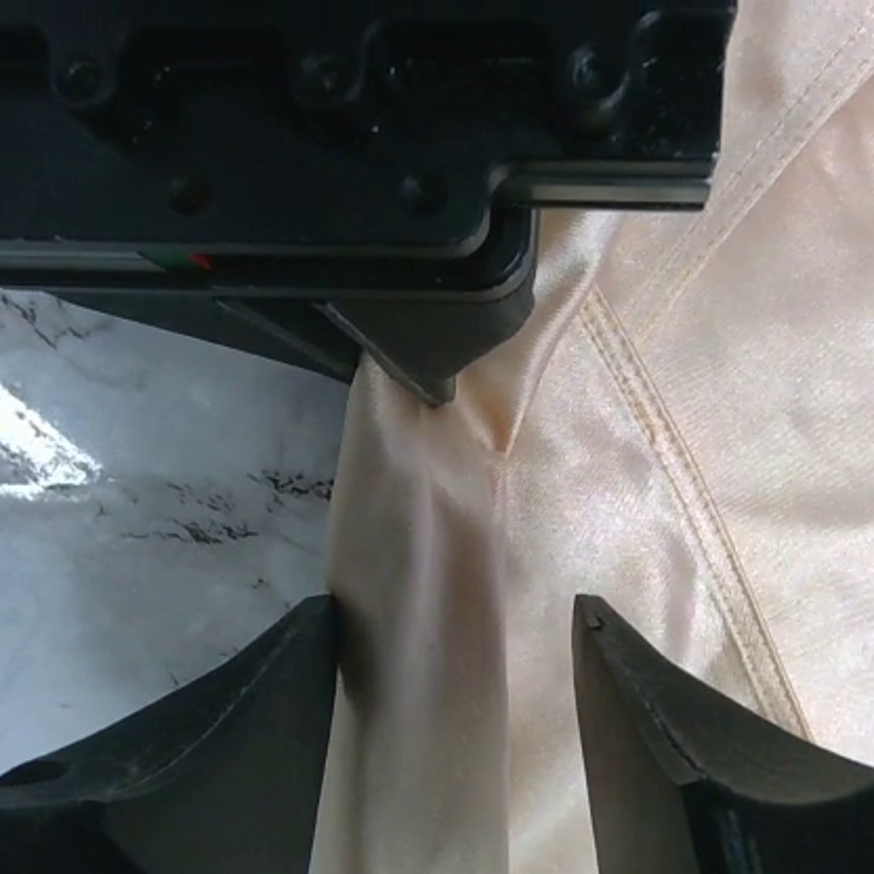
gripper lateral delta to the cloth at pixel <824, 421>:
Right 84 mm
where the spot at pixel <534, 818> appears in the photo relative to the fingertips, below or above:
Below
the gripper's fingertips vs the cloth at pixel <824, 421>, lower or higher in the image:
Lower
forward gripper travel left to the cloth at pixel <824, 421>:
56 mm
